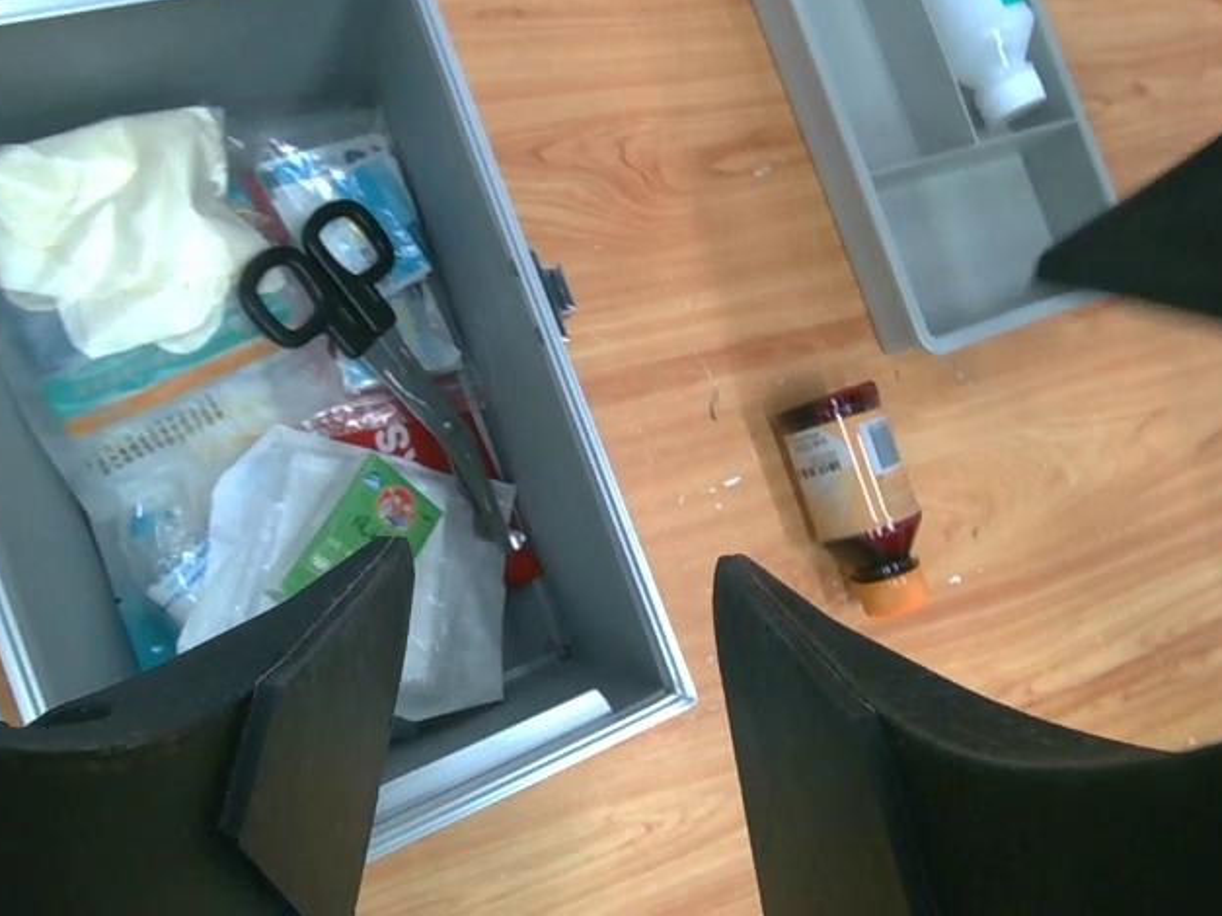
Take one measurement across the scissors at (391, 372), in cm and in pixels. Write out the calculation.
Real size: about 12.9 cm
Endpoints: (297, 248), (508, 526)
Apparent size = sqrt((508 - 297)^2 + (526 - 248)^2) = 349 px
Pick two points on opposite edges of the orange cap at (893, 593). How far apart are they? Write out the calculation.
Real size: about 2.9 cm
Endpoints: (857, 601), (926, 586)
Apparent size = sqrt((926 - 857)^2 + (601 - 586)^2) = 71 px
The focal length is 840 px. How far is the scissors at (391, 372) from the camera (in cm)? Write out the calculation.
Depth = focal length * real size / apparent size = 840 * 12.9 / 349 = 31.0 cm
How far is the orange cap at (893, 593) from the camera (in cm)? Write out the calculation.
Depth = focal length * real size / apparent size = 840 * 2.9 / 71 = 34.3 cm
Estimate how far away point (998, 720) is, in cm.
7.5
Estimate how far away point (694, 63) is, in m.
0.403
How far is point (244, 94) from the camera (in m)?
0.301
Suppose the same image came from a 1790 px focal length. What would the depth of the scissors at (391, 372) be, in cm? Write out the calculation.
Depth = focal length * real size / apparent size = 1790 * 12.9 / 349 = 66.2 cm
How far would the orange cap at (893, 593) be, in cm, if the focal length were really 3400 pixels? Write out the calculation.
Depth = focal length * real size / apparent size = 3400 * 2.9 / 71 = 138.9 cm
